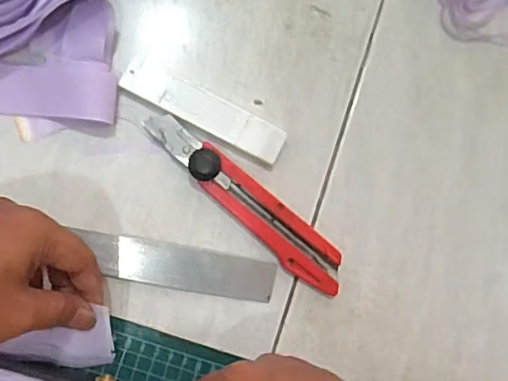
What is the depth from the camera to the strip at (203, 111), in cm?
37.8
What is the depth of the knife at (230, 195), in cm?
38.1
